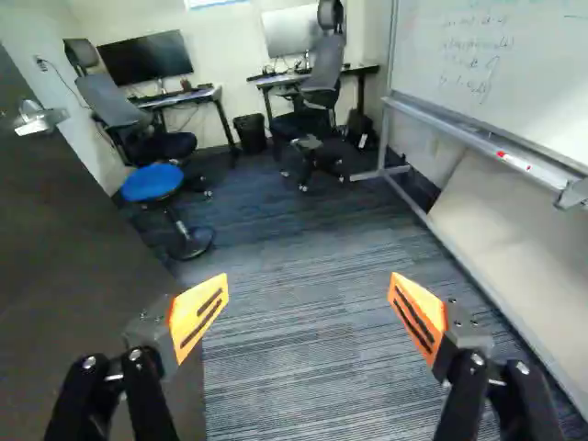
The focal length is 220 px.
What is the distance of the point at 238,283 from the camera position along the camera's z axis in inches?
51.55

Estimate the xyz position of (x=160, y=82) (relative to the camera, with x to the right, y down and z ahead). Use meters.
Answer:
(-1.577, -1.646, 2.413)

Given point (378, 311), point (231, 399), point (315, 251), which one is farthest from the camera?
point (315, 251)

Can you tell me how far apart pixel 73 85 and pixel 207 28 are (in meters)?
1.358

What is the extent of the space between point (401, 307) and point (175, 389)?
89.8 centimetres

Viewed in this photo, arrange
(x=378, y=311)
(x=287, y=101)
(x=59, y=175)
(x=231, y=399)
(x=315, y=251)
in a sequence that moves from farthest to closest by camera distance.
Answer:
(x=287, y=101), (x=315, y=251), (x=378, y=311), (x=231, y=399), (x=59, y=175)

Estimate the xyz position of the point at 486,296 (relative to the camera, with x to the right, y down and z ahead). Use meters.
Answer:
(0.914, 0.329, 1.076)

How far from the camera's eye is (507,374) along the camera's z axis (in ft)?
0.328

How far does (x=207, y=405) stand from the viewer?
872 millimetres

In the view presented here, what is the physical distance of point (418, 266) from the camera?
124.8cm

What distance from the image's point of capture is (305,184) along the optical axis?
79.19 inches

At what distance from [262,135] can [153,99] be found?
47.04 inches

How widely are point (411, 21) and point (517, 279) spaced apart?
139.7 cm

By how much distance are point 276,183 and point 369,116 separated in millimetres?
1500

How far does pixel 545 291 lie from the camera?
2.679 feet

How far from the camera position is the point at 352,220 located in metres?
1.616

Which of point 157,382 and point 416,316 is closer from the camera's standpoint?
point 157,382

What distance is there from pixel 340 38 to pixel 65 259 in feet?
6.404

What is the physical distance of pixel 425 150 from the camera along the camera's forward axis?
169.6cm

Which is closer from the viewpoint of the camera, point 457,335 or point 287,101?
point 457,335

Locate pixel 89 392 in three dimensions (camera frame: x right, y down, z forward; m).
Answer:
(-0.088, 0.068, 0.088)

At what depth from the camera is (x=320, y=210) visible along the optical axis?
1748mm

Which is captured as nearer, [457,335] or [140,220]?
[457,335]
